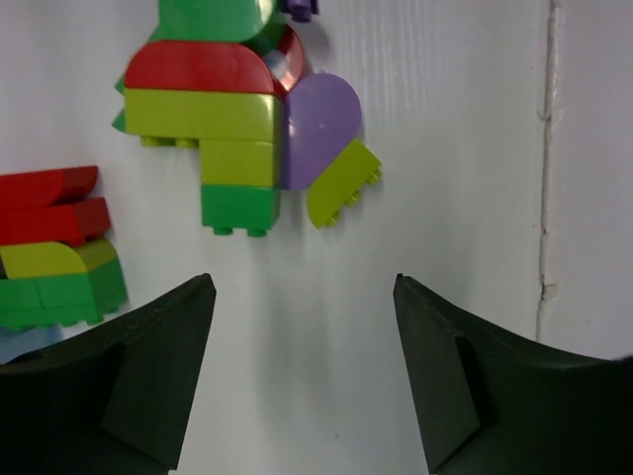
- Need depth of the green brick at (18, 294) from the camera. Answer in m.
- 0.217 metres
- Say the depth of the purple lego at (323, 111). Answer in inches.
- 7.5 inches
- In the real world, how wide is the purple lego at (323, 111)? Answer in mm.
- 34 millimetres
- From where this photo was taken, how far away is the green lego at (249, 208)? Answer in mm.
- 171 millimetres
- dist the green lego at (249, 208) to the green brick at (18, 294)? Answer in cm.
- 15.4 centimetres
